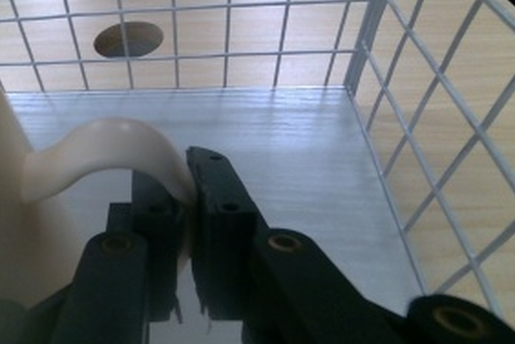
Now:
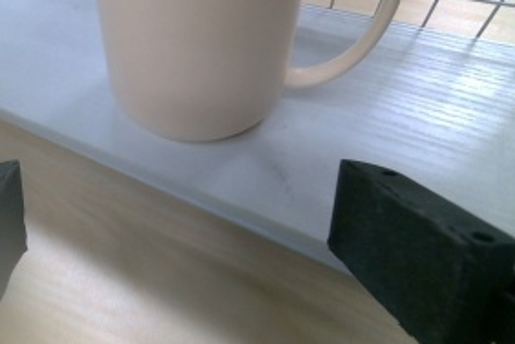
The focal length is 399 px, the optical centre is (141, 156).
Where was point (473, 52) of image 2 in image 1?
[276, 104]
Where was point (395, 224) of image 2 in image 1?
on the gripper
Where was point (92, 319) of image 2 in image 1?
out of view
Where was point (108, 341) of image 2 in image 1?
out of view
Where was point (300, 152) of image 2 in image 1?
hidden
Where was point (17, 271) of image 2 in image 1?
out of view
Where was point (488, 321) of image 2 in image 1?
on the gripper
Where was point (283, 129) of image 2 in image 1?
hidden
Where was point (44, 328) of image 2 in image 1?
out of view
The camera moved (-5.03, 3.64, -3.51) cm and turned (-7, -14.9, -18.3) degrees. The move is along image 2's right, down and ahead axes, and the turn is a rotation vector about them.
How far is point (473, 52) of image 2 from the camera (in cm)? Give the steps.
Match in image 1: (276, 104)
Lens distortion: small
With the camera's turn undone = (276, 104) rotated by (7, 14.9, 18.3) degrees = (429, 114)
Parallax in y = 114 - 52 = 62 px
Pixels from centre = 114 - 156 = -42 px
Depth = (focal length * move down - pixels from centre * move ahead) / parallax = (399 * 3.64 - (-42) * (-3.51)) / 62 = (1452.36 - 147.42) / 62 = 1304.94 / 62 = 21.0 cm
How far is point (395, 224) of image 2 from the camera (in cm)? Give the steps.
Match in image 1: it moves with the camera, so can't triangulate
Depth ~ 8.0 cm
